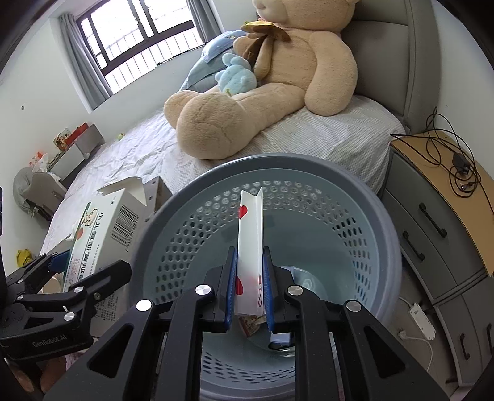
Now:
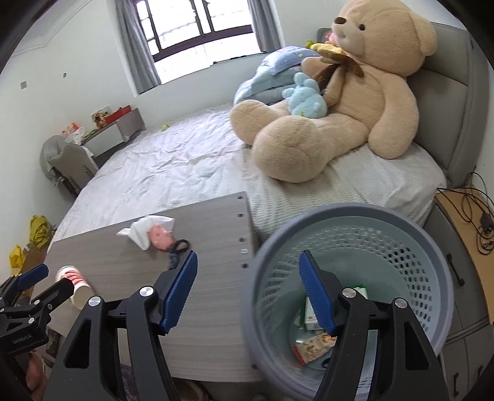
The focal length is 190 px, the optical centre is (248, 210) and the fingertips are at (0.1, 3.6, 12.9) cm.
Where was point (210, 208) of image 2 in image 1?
[130, 198]
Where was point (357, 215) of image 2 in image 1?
[266, 167]
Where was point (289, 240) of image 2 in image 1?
[184, 207]
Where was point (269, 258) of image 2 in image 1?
[156, 228]
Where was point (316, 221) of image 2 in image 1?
[216, 181]
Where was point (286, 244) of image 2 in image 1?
[180, 211]
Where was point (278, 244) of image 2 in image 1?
[167, 212]
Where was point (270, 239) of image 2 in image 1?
[160, 209]
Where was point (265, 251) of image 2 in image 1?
[150, 222]
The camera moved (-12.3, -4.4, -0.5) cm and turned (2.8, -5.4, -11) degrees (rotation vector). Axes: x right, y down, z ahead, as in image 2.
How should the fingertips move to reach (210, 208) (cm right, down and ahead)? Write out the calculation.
Match in image 1: (130, 198)
Lens distortion: too large to triangulate
Depth by eye ≈ 35.1 cm
Right of the camera = (x - centre x) × depth / focal length = (210 - 248) × 35.1 / 190 = -7.0 cm
Down from the camera = (y - centre y) × depth / focal length = (208 - 210) × 35.1 / 190 = -0.4 cm
From the fingertips = (right, down, depth) - fingertips = (-7.0, -0.4, 35.1) - (0.1, 3.6, 12.9) = (-7.1, -4.0, 22.2) cm
Would closing now pinch that exact spot? no
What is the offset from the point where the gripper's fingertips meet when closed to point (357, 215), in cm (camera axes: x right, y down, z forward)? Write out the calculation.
Match in image 1: (266, 167)
Lens distortion: too large to triangulate
Depth by eye ≈ 24.7 cm
Right of the camera ≈ 16.1 cm
Down from the camera ≈ 0.6 cm
From the fingertips = (right, down, depth) - fingertips = (16.1, 0.6, 24.7) - (0.1, 3.6, 12.9) = (16.0, -3.0, 11.8) cm
Would closing now pinch that exact spot? no
